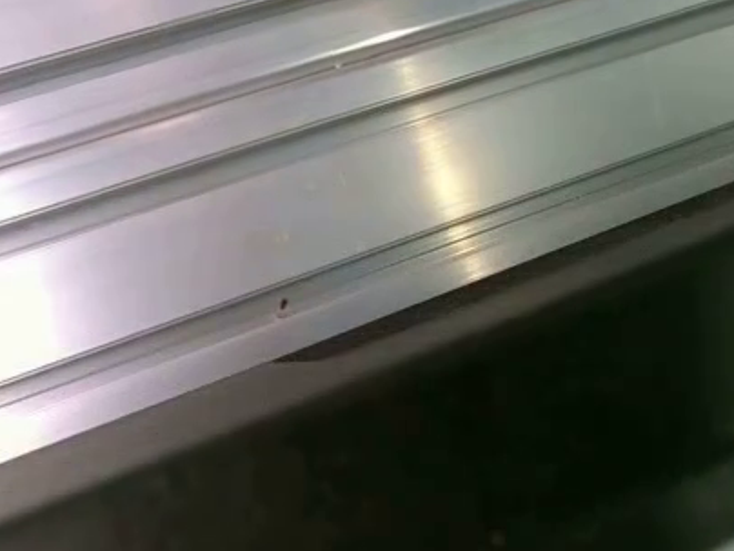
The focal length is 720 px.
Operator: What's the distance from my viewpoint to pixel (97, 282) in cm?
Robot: 20.3 cm
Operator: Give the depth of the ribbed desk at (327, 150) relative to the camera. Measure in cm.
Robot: 21.7 cm
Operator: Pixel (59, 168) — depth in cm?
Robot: 19.4 cm
